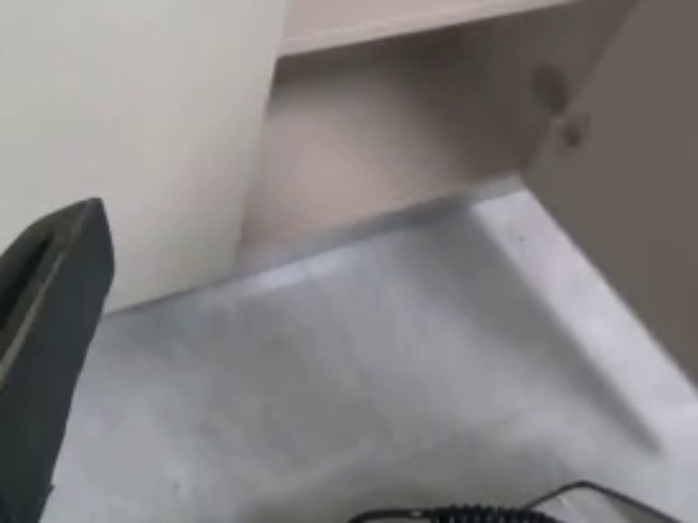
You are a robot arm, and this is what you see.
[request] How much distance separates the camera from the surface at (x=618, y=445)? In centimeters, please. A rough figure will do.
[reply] 101 centimeters
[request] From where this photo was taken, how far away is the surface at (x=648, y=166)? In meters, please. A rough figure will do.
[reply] 0.83 meters
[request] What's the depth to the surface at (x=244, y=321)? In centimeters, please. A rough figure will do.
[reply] 93 centimeters
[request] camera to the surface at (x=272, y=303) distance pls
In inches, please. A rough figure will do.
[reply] 37 inches
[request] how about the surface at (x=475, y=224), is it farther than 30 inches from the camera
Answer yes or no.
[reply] yes
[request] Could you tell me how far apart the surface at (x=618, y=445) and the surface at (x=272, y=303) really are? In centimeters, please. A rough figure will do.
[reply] 45 centimeters
